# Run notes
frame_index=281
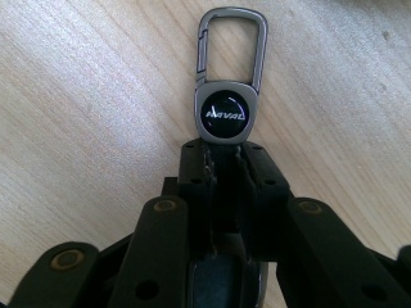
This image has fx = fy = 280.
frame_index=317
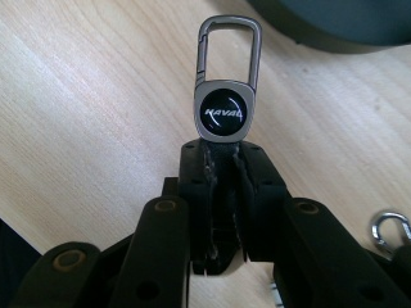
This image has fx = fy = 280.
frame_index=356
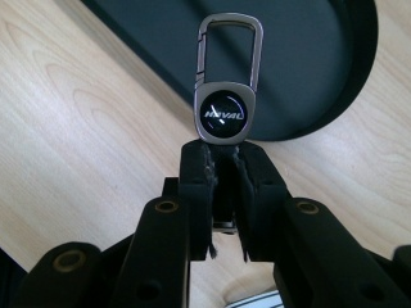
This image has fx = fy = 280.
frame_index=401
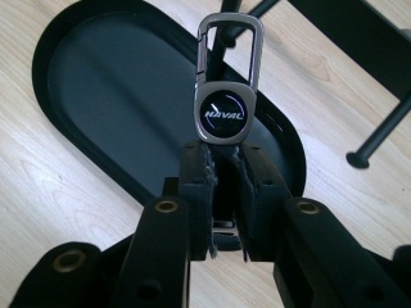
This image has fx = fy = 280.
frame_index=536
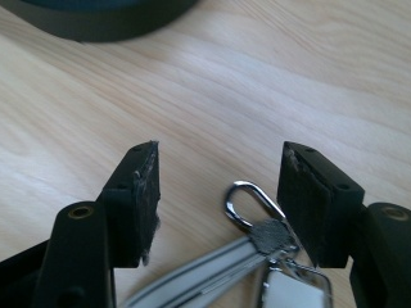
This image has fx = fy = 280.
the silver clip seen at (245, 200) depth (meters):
0.15
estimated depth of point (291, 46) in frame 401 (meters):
0.31
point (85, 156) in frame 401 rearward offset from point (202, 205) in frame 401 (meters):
0.21
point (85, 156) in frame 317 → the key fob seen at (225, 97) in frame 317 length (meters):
0.11
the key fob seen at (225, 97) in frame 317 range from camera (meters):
0.08
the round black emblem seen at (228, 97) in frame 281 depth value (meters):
0.08
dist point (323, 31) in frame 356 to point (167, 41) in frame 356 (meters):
0.13
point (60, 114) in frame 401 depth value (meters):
0.28
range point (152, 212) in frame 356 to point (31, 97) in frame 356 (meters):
0.21
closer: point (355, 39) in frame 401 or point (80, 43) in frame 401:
point (355, 39) in frame 401
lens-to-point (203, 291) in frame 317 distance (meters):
0.19
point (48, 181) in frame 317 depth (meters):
0.17
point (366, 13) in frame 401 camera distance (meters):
0.10
